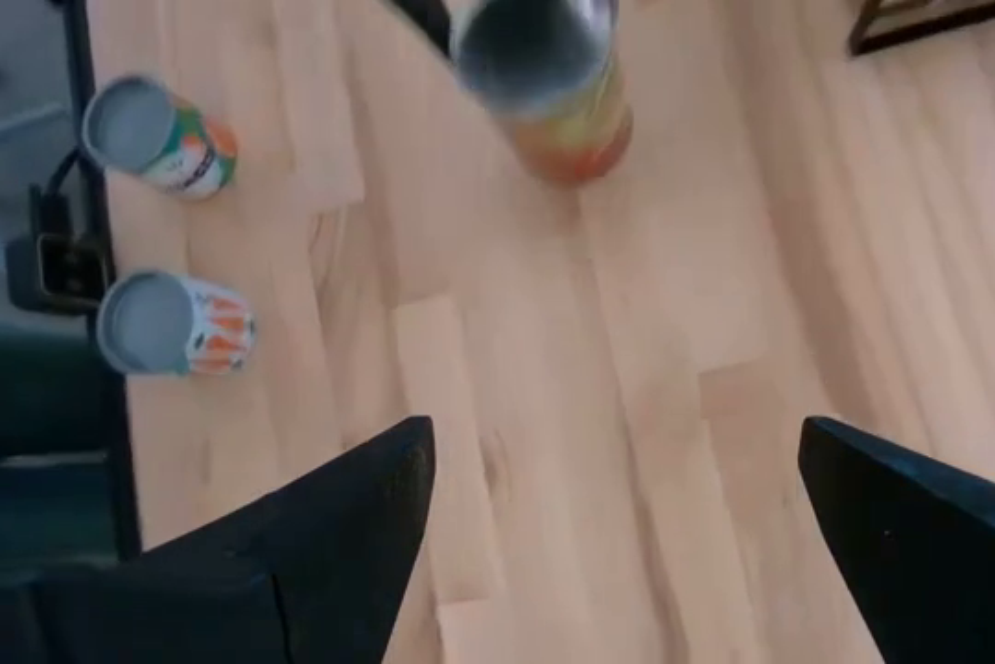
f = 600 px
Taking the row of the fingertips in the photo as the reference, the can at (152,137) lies above it.
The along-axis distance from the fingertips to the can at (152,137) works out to 29 cm.
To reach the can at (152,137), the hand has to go left.
